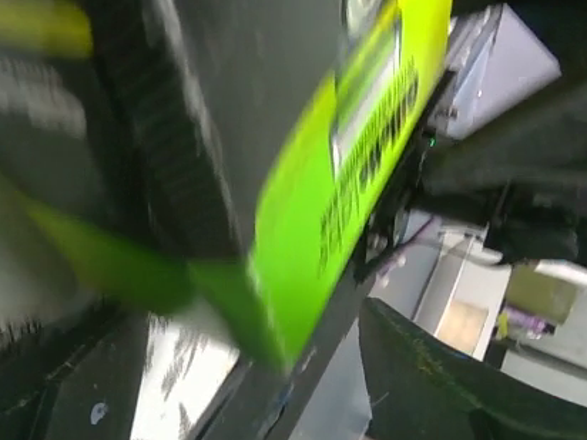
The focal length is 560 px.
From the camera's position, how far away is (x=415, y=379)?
9.3 centimetres

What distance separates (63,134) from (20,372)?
0.045m

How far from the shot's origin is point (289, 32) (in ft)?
0.222

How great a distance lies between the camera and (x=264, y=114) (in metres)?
0.072

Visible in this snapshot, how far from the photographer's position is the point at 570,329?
288.5 centimetres

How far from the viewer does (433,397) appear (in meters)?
0.084

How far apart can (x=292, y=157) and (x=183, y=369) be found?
0.126 metres

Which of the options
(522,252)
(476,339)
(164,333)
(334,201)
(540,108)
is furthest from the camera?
(476,339)

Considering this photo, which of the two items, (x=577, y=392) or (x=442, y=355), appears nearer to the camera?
(x=442, y=355)

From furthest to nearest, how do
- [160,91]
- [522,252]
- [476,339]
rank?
[476,339] > [522,252] > [160,91]

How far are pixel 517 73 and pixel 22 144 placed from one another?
67.5 centimetres

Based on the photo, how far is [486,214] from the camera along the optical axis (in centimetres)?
39.5

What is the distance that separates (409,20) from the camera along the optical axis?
11.4cm

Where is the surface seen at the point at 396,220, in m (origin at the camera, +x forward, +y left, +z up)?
(0.409, -0.074, 0.000)

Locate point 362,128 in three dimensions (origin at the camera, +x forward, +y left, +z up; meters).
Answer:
(0.109, -0.013, 0.017)

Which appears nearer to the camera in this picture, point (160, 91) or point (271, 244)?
point (160, 91)

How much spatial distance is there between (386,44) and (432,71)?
43 mm

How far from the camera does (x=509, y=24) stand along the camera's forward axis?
2.070 feet

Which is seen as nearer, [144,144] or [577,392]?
[144,144]

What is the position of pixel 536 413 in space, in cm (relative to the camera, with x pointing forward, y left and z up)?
(7.4, -3.2, -2.6)

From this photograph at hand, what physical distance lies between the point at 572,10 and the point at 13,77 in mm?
183

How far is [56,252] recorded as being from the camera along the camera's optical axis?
116 mm

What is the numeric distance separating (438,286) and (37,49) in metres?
0.818
